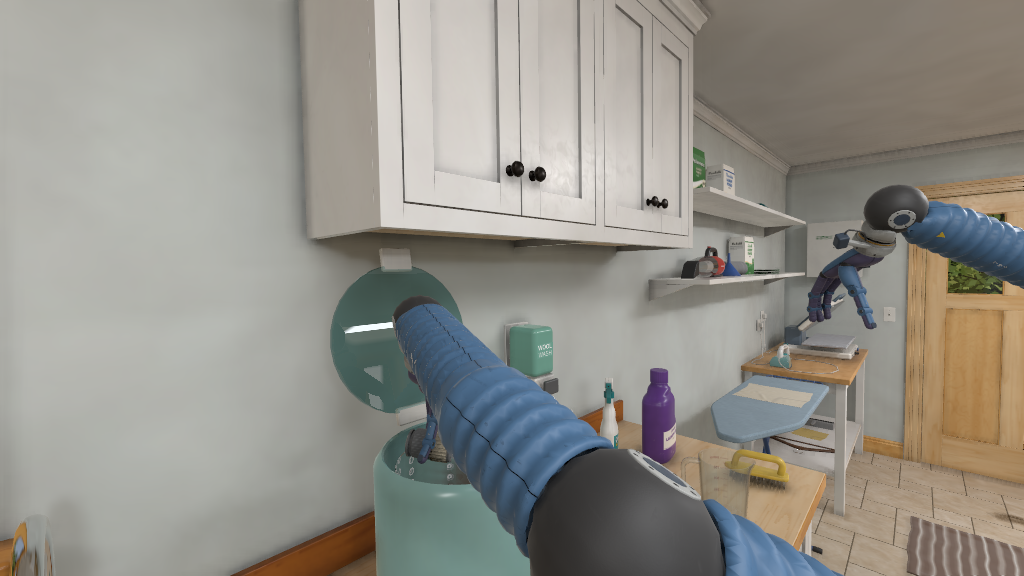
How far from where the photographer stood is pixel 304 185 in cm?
83.9

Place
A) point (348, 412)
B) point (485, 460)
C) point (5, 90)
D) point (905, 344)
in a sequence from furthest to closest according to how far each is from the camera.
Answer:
1. point (905, 344)
2. point (348, 412)
3. point (5, 90)
4. point (485, 460)

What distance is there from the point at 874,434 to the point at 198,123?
4699 mm

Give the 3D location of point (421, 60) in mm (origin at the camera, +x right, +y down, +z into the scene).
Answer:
(-147, -370, 680)

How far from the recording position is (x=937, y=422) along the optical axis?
10.461ft

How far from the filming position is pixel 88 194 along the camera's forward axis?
0.62m

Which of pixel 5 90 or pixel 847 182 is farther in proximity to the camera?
pixel 847 182

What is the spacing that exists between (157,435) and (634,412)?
1.64m

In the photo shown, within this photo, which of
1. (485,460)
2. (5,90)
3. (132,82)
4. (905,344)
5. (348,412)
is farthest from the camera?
(905,344)

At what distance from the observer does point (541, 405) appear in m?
0.32

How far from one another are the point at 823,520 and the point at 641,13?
2995 mm

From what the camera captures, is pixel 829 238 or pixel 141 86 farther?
pixel 829 238

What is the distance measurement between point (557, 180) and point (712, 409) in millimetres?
1562

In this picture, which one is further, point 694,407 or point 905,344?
point 905,344

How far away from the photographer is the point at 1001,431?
2966mm

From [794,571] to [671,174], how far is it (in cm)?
131.8

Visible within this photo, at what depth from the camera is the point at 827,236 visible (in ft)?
11.45

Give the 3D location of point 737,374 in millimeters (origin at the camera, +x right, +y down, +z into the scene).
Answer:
(1555, 597, 2886)

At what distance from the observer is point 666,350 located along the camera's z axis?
2063mm

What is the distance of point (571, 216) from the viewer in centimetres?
98.0

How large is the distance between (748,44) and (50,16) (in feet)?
6.64

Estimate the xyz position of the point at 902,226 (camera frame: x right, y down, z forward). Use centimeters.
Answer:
(68.4, -10.8, 73.3)

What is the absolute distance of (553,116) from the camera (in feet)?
3.08
